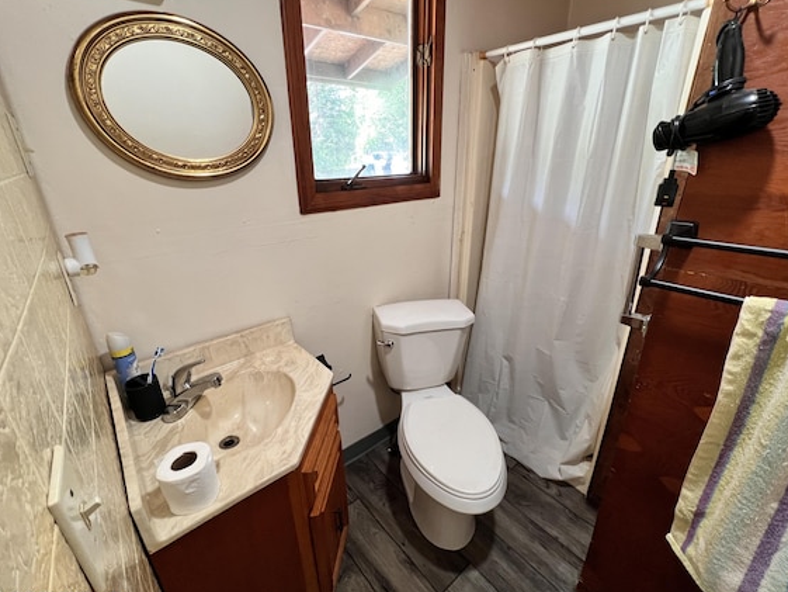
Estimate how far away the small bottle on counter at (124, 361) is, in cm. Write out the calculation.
Opposite edges: (109, 332), (125, 382)
Real size ≈ 13.9 cm
Size in the image = √((125 - 109)² + (382 - 332)²) = 52 px
Focal length ≈ 350 px
Depth = focal length · real size / size in the image = 350 · 13.9 / 52 = 93.6 cm
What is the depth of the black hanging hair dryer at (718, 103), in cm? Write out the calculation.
Opposite edges: (740, 17), (654, 148)
Real size ≈ 28.2 cm
Size in the image = √((740 - 654)² + (148 - 17)²) = 157 px
Depth = focal length · real size / size in the image = 350 · 28.2 / 157 = 62.9 cm
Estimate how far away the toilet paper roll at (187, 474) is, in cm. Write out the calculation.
Opposite edges: (187, 443), (187, 515)
Real size ≈ 13.8 cm
Size in the image = 515 - 443 = 72 px
Depth = focal length · real size / size in the image = 350 · 13.8 / 72 = 67.1 cm
